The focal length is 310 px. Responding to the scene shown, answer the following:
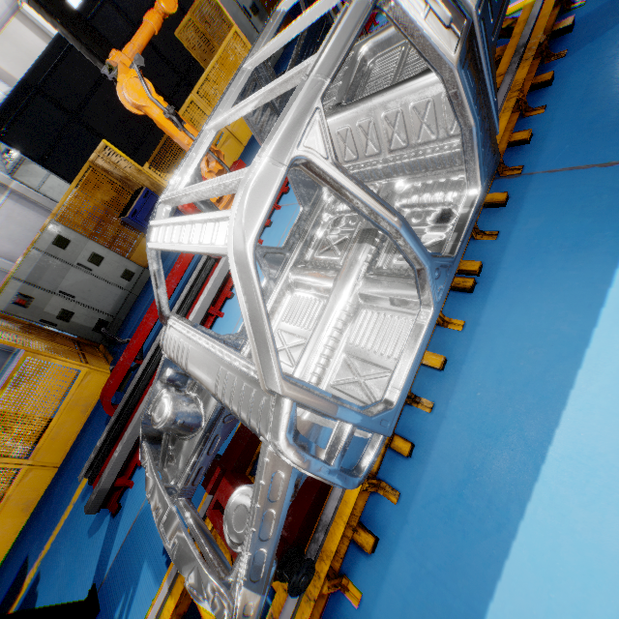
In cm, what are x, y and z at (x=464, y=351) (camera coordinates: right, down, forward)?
(112, 30, 224)

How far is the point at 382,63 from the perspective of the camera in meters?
2.86

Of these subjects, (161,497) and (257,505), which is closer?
(257,505)

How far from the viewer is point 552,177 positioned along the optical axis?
2385 mm

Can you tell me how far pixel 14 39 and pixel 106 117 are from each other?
1141 cm

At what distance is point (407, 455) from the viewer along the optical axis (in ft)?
6.96

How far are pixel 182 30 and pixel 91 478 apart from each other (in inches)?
392

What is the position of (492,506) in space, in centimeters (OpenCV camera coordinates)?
(105, 113, 177)

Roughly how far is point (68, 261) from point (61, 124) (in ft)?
22.2

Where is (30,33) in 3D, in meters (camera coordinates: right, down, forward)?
(-14.40, -14.25, 15.98)

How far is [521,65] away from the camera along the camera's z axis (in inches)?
110

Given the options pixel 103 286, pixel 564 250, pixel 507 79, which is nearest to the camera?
pixel 564 250

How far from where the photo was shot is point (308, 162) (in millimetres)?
1334

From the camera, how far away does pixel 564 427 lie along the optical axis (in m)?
1.73

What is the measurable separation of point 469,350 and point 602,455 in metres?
0.85

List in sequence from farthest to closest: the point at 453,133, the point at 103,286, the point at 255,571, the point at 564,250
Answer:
the point at 103,286
the point at 453,133
the point at 564,250
the point at 255,571

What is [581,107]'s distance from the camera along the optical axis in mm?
2482

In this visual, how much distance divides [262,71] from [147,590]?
202 inches

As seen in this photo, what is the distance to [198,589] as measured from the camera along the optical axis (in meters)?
1.62

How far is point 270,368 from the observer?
4.31 feet

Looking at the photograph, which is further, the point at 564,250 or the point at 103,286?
the point at 103,286

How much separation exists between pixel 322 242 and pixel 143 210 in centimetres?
549
